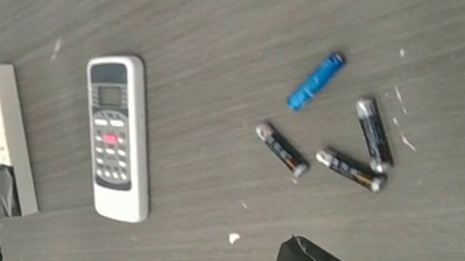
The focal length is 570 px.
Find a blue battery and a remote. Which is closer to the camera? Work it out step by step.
Blue battery: pixel (331, 64), depth ≈ 33.7 cm
Remote: pixel (117, 94), depth ≈ 45.7 cm
Comparison: 33.7 < 45.7
Closer to the camera: blue battery
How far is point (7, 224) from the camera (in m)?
0.64
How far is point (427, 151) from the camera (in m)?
0.32
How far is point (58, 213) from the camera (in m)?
0.56
